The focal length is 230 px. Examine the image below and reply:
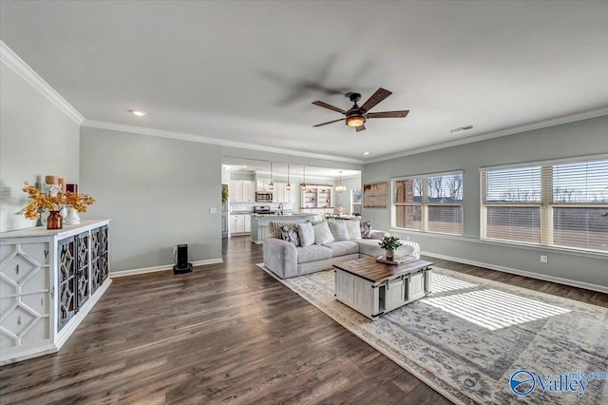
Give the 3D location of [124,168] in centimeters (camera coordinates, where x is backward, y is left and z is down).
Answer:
(-417, 331, -62)

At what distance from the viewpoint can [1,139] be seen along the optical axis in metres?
2.14

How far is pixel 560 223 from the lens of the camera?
3922 mm

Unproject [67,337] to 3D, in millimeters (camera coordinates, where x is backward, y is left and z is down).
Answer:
(-2271, 2372, 1351)

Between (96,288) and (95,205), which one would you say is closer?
(96,288)

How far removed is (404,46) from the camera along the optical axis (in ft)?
6.61

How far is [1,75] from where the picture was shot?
6.97 feet

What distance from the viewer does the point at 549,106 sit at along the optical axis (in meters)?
3.32

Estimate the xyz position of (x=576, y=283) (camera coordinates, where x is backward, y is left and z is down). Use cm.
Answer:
(-369, -445, 133)

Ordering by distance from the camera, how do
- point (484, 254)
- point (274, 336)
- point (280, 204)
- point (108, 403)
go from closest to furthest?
point (108, 403) < point (274, 336) < point (484, 254) < point (280, 204)

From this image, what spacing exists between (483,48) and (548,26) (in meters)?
0.41

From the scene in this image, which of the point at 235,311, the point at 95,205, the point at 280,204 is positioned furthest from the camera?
the point at 280,204

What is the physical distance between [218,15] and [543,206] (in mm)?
5702

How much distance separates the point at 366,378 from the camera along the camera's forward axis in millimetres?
1783

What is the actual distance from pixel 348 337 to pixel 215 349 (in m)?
1.31

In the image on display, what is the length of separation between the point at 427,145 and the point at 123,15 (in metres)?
5.97

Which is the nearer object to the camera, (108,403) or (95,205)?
(108,403)

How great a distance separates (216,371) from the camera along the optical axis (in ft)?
6.12

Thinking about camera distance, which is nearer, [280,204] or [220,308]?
[220,308]

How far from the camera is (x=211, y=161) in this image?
496 cm

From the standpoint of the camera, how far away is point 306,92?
288 cm

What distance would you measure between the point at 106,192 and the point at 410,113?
539cm

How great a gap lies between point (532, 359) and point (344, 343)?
163cm
